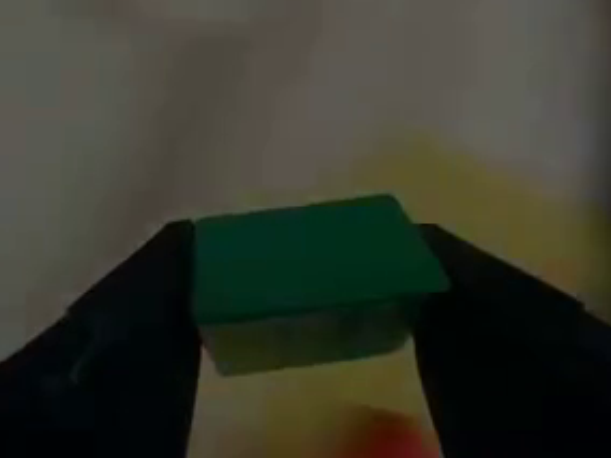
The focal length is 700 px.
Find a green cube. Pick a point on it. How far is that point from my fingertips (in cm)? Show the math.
Where the fingertips would meet: at (306, 252), depth ~ 10.9 cm
Green cube: at (313, 265), depth ~ 8.8 cm
Forward = object depth - fingertip depth = 8.8 - 10.9 = -2.1 cm
Right of the fingertips ~ -0.1 cm
Down from the fingertips ~ -0.2 cm
Distance = sqrt(forward**2 + right**2 + down**2) = sqrt((-2.1)**2 + (-0.1)**2 + (-0.2)**2) = 2.1 cm
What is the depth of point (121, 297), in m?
0.078
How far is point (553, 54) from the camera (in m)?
0.380
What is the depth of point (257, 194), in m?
0.279
